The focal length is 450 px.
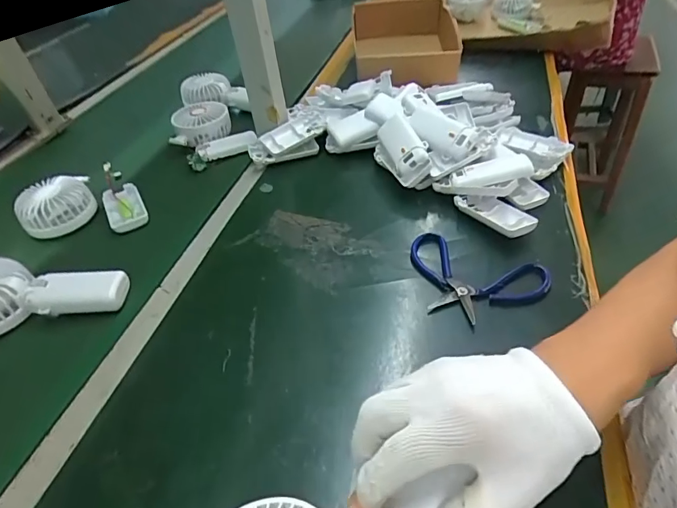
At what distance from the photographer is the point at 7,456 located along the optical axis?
1.489ft

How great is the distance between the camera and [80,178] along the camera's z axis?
0.60m

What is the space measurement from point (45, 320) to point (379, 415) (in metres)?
0.39

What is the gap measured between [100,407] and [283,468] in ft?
0.54

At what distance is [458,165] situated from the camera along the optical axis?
54.9cm

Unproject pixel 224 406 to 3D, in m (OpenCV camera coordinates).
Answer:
(-0.094, 0.125, 0.376)

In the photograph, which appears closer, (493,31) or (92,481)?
(92,481)

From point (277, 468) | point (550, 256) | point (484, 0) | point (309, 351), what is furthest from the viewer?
point (484, 0)

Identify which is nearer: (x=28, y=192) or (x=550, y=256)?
(x=550, y=256)

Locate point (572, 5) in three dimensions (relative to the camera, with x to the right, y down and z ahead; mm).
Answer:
(531, -561, 1016)

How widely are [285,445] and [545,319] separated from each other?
26.7cm

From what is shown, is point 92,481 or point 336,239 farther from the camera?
point 336,239

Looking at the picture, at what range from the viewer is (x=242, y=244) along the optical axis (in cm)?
50.8

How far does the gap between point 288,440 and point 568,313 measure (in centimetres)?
28.4

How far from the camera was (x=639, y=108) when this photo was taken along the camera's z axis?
141.1 centimetres

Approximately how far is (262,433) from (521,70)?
0.81 meters

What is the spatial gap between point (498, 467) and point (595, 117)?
7.131 feet

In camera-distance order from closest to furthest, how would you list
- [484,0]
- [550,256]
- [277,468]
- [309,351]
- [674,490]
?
[674,490] → [277,468] → [309,351] → [550,256] → [484,0]

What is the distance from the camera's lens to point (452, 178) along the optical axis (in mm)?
545

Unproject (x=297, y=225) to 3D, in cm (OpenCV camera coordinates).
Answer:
(-4.7, -3.3, 52.8)

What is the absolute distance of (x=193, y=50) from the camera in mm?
972

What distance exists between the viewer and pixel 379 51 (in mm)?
948

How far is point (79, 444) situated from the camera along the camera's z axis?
0.36 m
